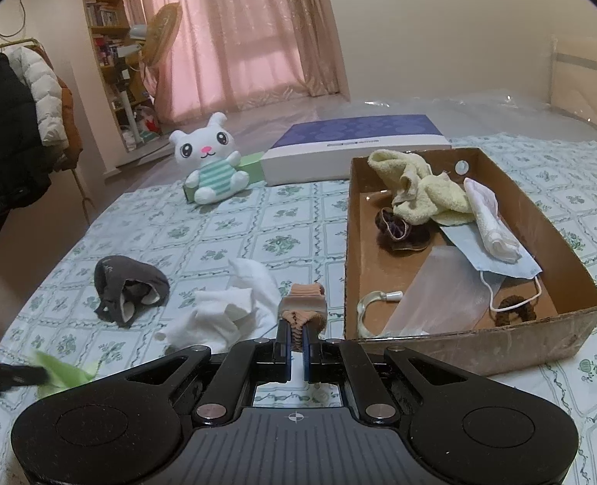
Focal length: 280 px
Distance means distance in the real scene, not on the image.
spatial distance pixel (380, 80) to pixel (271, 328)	50.2in.
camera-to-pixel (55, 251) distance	44.2in.
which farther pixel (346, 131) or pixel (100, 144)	Pixel (100, 144).
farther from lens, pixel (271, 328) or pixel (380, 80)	Pixel (380, 80).
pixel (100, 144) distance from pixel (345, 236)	68.0in.
